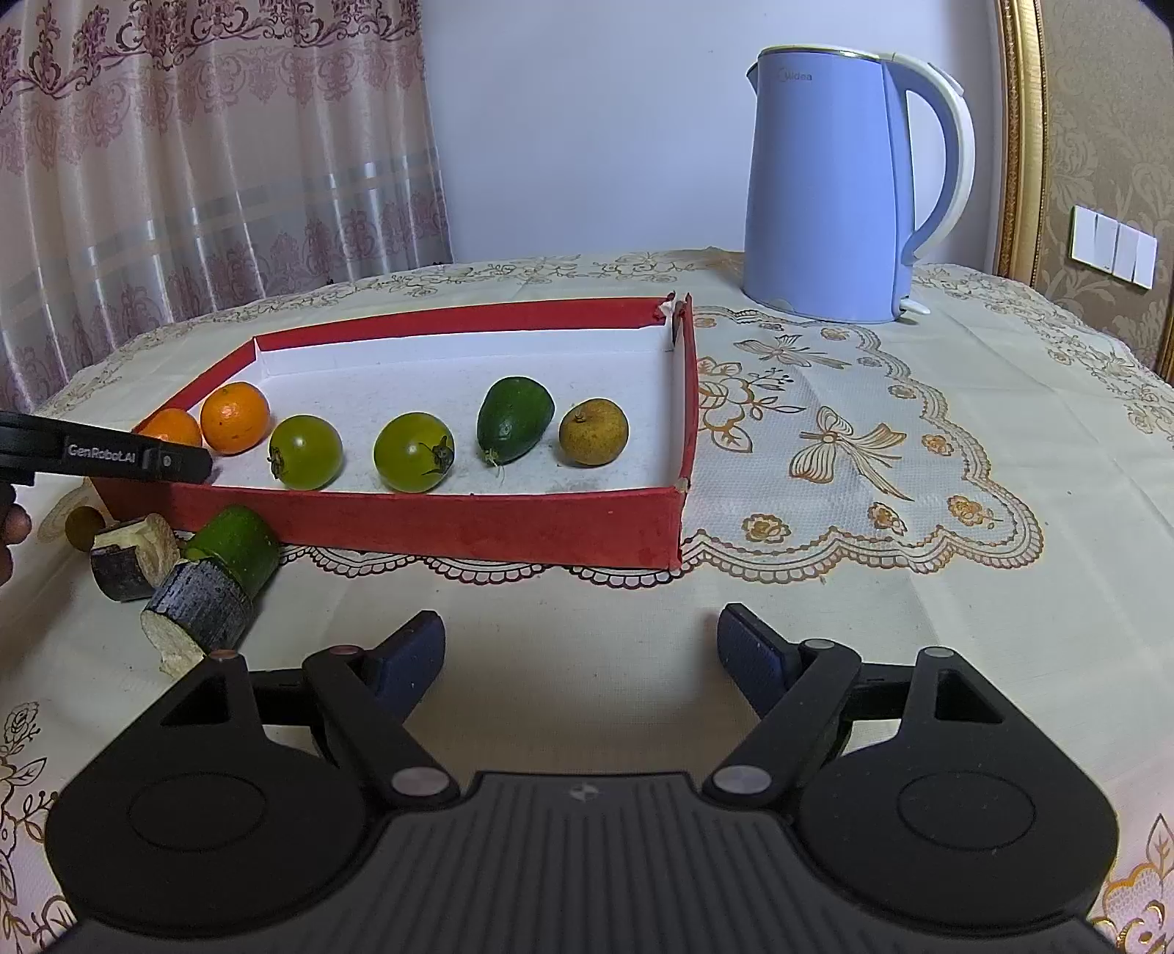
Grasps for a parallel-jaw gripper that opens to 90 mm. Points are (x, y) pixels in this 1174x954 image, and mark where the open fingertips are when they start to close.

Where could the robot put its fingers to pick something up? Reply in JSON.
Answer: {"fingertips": [[537, 475], [651, 437]]}

